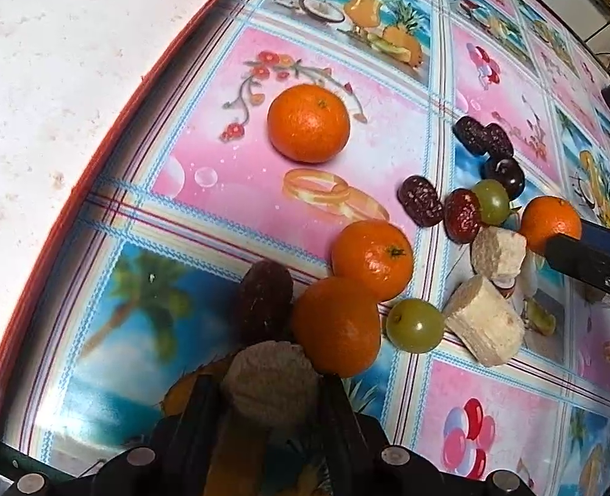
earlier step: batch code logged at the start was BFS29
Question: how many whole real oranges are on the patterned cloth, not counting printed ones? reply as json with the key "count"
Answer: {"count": 4}

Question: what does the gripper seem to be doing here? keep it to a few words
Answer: picking up a tan chunk

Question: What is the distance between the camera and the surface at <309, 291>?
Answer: 0.131 m

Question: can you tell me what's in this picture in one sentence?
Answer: a black gripper is over a colorful patterned tablecloth with small oranges, green grapes, dark wrinkled fruits and pale tan chunks scattered on it.

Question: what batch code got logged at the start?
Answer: it was BFS29

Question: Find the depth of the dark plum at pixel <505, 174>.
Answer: 0.204 m

